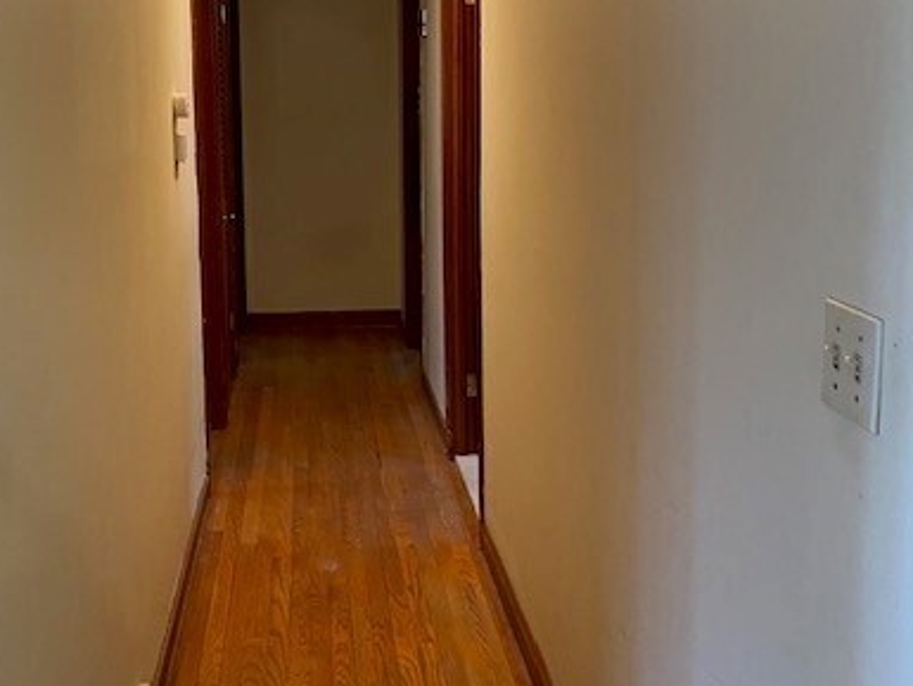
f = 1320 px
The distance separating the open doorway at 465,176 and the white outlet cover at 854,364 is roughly 2.53 m.
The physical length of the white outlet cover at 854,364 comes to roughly 0.13 m.
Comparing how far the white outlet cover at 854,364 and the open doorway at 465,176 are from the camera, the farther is the open doorway.
